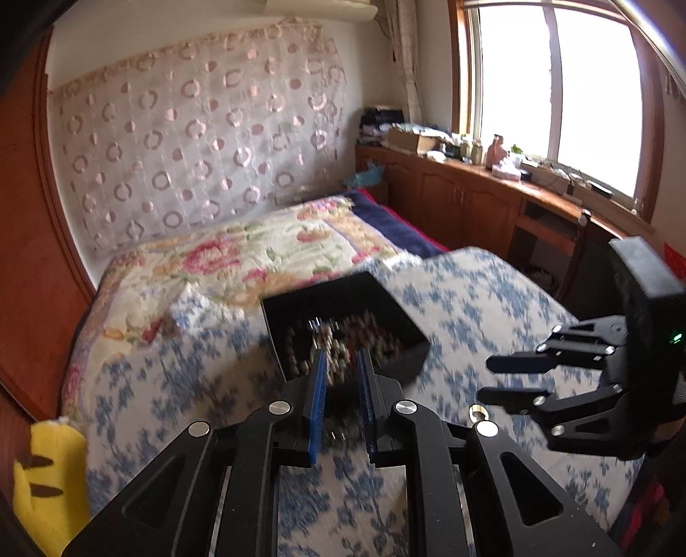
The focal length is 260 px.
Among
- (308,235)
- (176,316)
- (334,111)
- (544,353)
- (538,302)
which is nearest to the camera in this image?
(544,353)

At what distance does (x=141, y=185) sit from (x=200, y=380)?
192.8cm

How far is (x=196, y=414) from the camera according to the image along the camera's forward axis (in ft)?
0.72

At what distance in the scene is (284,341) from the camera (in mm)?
281

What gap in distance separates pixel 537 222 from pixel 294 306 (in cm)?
126.7

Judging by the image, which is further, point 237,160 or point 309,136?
point 309,136

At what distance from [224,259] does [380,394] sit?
105.6cm

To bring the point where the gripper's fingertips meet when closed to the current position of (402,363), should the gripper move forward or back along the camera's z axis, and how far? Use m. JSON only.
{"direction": "forward", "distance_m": 0.084}

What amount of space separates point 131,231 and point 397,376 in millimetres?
2166

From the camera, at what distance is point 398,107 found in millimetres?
1799

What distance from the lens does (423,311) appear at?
332 mm

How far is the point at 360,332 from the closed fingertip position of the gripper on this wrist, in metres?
0.15

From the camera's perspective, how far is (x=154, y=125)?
1199 millimetres

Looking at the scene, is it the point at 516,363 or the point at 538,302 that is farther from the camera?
the point at 538,302

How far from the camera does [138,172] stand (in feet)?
4.33

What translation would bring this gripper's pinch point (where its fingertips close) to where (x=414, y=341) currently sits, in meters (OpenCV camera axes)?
(0.068, 0.012, 0.110)

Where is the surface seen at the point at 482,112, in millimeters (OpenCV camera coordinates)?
(1058, -1356, 1435)

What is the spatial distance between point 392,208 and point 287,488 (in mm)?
2007

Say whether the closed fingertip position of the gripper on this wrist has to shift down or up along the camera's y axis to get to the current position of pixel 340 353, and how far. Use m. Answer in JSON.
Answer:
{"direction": "down", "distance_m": 0.025}

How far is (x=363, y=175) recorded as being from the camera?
1.76m

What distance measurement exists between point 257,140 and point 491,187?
1627 millimetres

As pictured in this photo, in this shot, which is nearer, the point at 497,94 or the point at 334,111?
the point at 497,94

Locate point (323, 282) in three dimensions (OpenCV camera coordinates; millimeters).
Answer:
(-22, -10, 290)

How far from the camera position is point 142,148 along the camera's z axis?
1.24m

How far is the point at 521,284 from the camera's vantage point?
369 millimetres

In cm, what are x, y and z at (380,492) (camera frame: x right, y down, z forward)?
(3.1, 16.2, 16.6)

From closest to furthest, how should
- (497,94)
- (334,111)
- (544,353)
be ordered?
1. (544,353)
2. (497,94)
3. (334,111)
